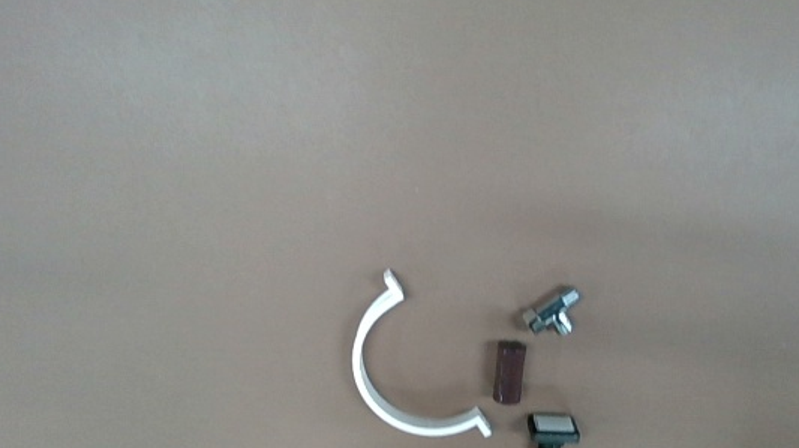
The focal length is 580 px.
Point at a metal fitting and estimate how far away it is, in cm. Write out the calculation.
Location: (550, 313)
Opposite edges: (547, 300), (568, 333)
Span in the image = √((568 − 547)² + (333 − 300)²) = 39 px
Physical span ≈ 4.0 cm
Depth = focal length × physical span / span in the image = 580 × 4.0 / 39 = 59.5 cm
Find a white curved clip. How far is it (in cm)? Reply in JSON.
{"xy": [403, 421], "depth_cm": 60.6}
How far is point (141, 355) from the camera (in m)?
0.58
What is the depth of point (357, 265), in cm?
57.1
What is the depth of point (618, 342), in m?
0.61
